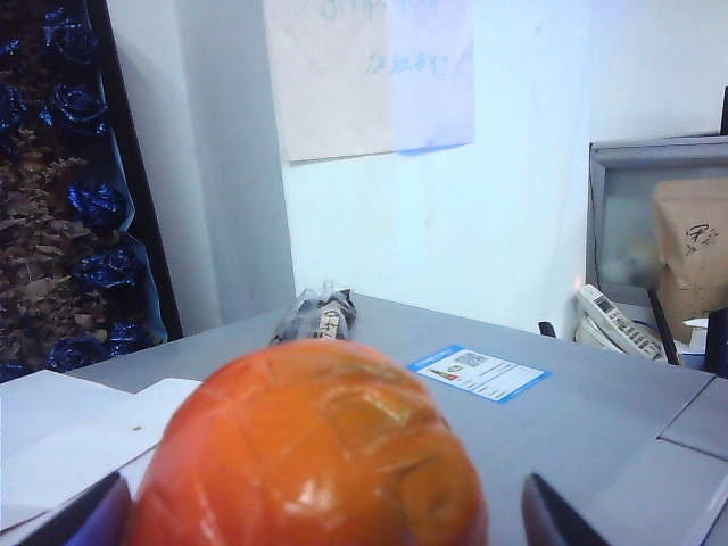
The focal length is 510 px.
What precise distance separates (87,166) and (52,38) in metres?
0.11

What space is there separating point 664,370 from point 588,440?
0.09 meters

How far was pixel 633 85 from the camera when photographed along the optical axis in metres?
1.23

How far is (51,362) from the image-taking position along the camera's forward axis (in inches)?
16.32

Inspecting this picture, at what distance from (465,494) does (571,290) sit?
87.2 cm

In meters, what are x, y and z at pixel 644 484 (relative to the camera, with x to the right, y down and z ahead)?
(0.095, 0.074, 0.183)

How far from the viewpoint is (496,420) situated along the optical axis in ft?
0.75

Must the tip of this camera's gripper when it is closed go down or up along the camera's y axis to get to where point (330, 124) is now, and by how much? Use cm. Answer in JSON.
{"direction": "up", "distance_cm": 18.9}

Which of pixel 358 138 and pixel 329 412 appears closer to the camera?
pixel 329 412

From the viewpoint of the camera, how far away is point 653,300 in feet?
2.40

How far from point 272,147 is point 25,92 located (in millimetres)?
212

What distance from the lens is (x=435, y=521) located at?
0.09 m

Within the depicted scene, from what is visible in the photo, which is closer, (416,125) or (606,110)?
(416,125)

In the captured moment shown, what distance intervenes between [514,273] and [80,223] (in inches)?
22.61

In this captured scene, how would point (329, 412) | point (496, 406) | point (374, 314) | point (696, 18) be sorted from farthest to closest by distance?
point (696, 18)
point (374, 314)
point (496, 406)
point (329, 412)

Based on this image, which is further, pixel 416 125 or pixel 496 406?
pixel 416 125

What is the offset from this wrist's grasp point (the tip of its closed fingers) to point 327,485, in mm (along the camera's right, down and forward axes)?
(2, -5, -13)

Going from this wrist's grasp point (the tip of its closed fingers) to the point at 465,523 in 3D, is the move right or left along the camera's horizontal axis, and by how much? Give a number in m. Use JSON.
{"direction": "right", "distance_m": 0.026}

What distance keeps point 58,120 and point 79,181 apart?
2.15 inches

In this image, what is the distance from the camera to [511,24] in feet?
2.27

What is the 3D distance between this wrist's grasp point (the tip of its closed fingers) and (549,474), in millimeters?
126

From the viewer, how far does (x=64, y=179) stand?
1.525ft

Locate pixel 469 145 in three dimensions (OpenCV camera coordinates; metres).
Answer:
(0.124, -0.167, 0.669)

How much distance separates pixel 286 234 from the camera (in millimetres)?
514

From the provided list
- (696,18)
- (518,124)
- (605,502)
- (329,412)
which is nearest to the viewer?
(329,412)

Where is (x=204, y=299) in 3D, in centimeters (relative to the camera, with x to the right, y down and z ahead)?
(-21.7, 3.3, 66.2)

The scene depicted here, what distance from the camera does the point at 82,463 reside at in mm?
210
